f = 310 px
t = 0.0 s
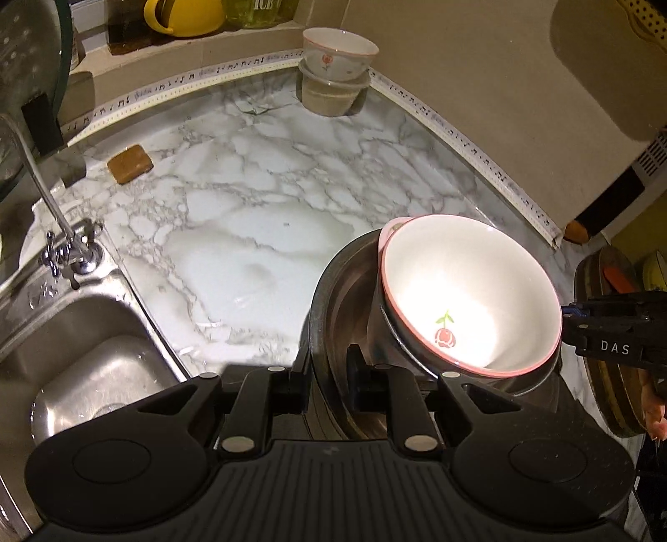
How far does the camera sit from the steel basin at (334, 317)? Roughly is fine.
152 millimetres.
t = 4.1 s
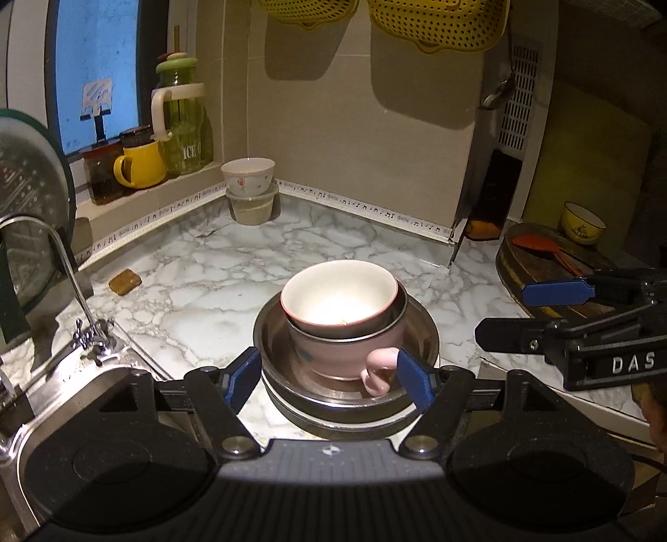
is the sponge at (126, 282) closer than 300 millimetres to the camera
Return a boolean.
False
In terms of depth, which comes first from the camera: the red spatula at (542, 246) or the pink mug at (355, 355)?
The pink mug.
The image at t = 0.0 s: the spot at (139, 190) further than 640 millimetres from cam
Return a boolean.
False
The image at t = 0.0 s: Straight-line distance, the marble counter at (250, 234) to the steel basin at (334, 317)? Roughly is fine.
191 millimetres.
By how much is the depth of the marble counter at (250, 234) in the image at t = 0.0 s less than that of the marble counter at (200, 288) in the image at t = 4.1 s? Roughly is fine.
158 millimetres.
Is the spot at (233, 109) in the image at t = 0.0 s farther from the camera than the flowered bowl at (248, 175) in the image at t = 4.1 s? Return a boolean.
False
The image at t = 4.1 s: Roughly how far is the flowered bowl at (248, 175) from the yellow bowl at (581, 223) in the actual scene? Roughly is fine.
730 millimetres.
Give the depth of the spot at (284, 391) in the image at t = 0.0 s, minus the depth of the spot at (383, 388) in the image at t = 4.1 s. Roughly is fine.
-155 millimetres.
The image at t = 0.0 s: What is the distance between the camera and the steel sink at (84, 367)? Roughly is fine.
312 millimetres.
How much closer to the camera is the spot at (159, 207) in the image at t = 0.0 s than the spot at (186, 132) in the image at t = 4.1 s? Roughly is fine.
222 millimetres.
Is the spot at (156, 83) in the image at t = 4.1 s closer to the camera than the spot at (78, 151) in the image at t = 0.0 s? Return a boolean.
False
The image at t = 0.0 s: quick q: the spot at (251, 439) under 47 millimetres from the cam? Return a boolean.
False
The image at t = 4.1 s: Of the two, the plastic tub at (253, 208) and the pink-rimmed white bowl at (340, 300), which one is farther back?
The plastic tub.
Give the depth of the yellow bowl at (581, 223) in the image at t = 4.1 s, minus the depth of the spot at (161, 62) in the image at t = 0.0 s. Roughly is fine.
256 millimetres.
